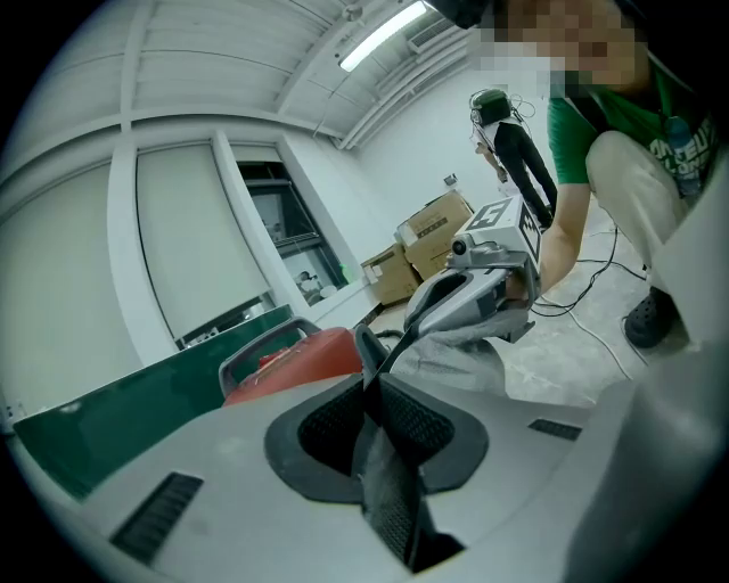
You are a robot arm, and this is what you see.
### The point at [273, 200] and the point at [393, 321]: which of them is farther from the lens?
[a] the point at [273, 200]
[b] the point at [393, 321]
[a] the point at [273, 200]

### Please give distance of the point at [312, 270] from the point at [301, 254].
[a] 0.7 ft
[b] 1.3 ft
[a] 0.7 ft

### Is the point at [332, 153] more in the foreground than the point at [312, 270]?
[a] No
[b] Yes
[a] No

### How far from the camera would you say the point at [329, 278] is?
[a] 3.2 ft
[b] 6.3 ft
[b] 6.3 ft

